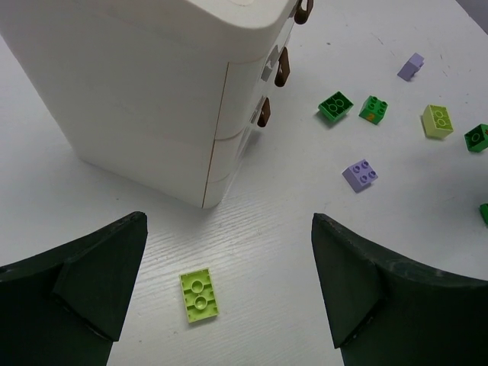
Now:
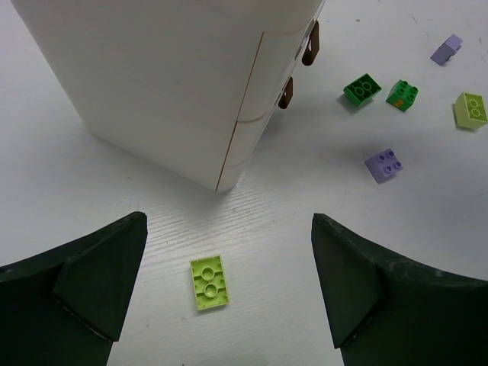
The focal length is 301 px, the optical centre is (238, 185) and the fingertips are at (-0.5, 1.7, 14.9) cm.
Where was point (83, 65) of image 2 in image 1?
[70, 95]
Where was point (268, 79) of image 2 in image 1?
[239, 101]
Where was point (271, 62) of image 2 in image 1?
[239, 87]
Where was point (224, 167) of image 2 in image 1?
[208, 183]
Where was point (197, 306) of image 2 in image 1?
[188, 319]
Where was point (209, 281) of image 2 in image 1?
[199, 294]
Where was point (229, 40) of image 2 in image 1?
[199, 69]
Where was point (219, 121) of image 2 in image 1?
[198, 140]
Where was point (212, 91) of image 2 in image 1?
[189, 113]
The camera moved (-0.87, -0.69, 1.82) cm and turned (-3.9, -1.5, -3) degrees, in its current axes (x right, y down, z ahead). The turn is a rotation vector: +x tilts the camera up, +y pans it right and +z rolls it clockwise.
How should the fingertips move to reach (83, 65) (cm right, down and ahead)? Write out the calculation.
Same point in image 1: (70, 95)
Lens distortion: small
With the camera's turn undone = (70, 95) rotated by (3.9, 1.5, 3) degrees = (82, 65)
Disparity in x = 82 − 83 = -1 px, too small to triangulate
Estimated depth ≈ 21.5 cm
Right of the camera ≈ -11.2 cm
Down from the camera ≈ -8.8 cm
From the fingertips = (right, down, depth) − fingertips = (-11.2, -8.8, 21.5) − (-0.5, 1.7, 14.9) = (-10.7, -10.5, 6.6) cm
Is that point where the fingertips would close? no
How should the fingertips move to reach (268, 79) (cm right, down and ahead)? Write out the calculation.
Same point in image 1: (239, 101)
Lens distortion: small
With the camera's turn undone = (239, 101) rotated by (3.9, 1.5, 3) degrees = (252, 79)
Disparity in x = 252 − 268 = -16 px
Pixels from centre = 252 − 238 = 14 px
Depth = (focal length × move right − pixels from centre × move ahead) / disparity = (301 × (-0.87) − 14 × 1.82) / (-16) = (-261.87 − 25.48) / (-16) = -287.35 / (-16) = 18.0 cm
Right of the camera = (x − centre x) × depth / focal length = (268 − 238) × 18.0 / 301 = 1.8 cm
Down from the camera = (y − centre y) × depth / focal length = (79 − 185) × 18.0 / 301 = -6.3 cm
From the fingertips = (right, down, depth) − fingertips = (1.8, -6.3, 18.0) − (-0.5, 1.7, 14.9) = (2.3, -8.0, 3.1) cm
Is that point where the fingertips would close? no
